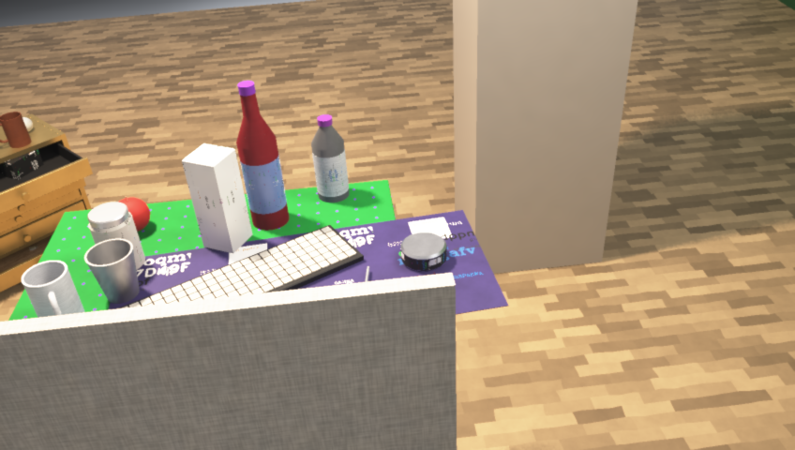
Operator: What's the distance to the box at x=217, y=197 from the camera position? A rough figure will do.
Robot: 1.3 m
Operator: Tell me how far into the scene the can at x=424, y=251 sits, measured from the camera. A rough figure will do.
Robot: 1.3 m
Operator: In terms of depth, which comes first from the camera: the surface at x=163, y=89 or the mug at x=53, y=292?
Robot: The mug at x=53, y=292
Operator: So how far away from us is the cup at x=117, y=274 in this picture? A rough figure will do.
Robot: 1.2 m
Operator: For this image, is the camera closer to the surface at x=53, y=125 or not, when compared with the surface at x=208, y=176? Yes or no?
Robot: No
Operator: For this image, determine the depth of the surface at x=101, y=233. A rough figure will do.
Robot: 1.3 m
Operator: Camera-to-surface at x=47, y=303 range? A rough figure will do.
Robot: 1.2 m
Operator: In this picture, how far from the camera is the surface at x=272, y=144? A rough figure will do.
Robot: 1.3 m
